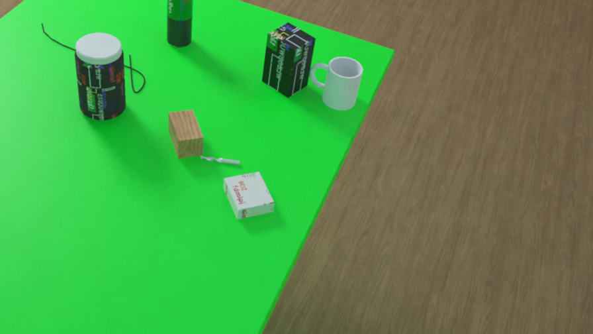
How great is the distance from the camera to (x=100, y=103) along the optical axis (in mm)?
1332

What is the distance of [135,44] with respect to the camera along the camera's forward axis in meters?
1.549

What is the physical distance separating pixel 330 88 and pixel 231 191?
0.337 metres

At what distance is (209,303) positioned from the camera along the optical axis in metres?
1.114

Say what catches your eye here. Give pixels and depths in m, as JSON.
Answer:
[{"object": "jar", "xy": [100, 76], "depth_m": 1.291}, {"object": "mug", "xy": [338, 85], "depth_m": 1.440}, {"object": "block", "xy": [185, 134], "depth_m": 1.308}, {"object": "box", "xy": [248, 195], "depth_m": 1.249}]

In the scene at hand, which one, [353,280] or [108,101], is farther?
[353,280]

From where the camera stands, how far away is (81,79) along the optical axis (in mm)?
1307

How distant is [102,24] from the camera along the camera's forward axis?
62.36 inches

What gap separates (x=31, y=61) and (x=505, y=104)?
6.111ft

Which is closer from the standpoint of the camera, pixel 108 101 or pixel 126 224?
pixel 126 224

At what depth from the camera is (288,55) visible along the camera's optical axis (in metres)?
1.423

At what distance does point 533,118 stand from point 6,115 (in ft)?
6.531

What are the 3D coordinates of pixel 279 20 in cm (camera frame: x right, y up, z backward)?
(-3.9, 33.5, -168.2)

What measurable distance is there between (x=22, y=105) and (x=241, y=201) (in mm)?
474

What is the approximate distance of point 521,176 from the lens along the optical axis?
249.7 centimetres

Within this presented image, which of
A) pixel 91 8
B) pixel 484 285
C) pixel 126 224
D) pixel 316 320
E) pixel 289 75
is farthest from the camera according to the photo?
pixel 484 285

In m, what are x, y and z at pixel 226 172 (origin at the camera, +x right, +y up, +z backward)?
(-0.127, -0.010, -1.315)

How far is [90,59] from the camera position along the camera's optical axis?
1269 mm
